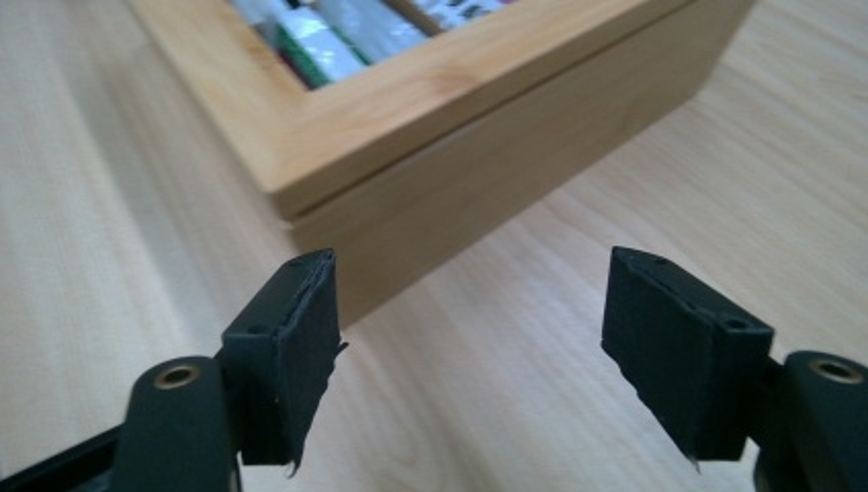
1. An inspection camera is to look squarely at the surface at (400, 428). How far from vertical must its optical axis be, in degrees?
0
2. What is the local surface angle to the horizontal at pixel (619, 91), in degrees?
89
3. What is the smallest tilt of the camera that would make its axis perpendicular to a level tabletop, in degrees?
31
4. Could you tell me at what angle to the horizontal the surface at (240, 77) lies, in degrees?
2
